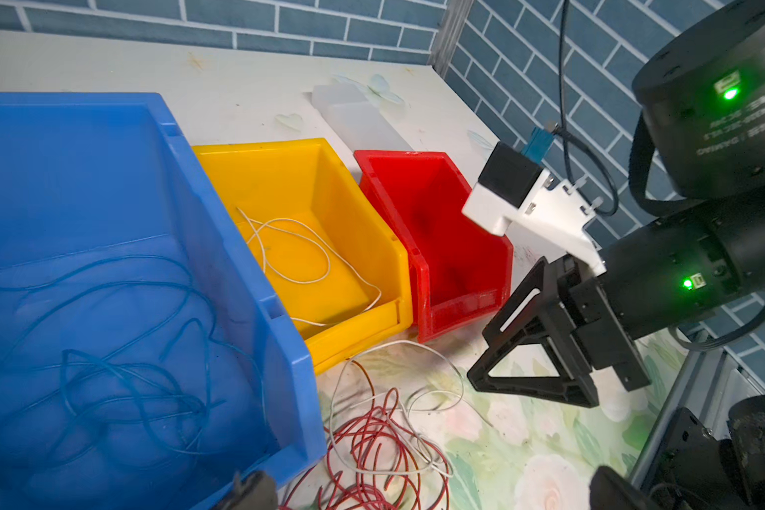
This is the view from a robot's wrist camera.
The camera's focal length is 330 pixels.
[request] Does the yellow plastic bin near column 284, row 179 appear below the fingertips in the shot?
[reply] No.
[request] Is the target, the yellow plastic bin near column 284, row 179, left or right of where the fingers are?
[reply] Left.
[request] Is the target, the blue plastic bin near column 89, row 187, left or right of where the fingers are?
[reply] Left.
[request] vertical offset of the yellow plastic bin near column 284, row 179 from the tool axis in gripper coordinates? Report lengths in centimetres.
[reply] Up: 3.0 centimetres.
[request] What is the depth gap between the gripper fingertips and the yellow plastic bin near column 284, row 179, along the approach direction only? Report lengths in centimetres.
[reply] 25.2 centimetres.
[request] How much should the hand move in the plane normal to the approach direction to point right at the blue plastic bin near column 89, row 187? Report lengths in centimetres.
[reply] Left: 22.6 centimetres, up: 4.2 centimetres.
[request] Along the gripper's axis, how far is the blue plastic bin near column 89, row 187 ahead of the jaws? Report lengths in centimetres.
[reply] 16.3 centimetres.
